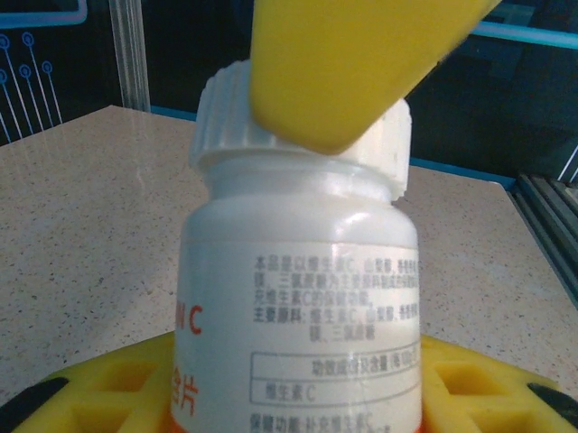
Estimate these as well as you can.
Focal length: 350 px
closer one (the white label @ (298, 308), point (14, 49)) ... white label @ (298, 308)
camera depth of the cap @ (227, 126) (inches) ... 2.1
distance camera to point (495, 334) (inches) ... 11.5
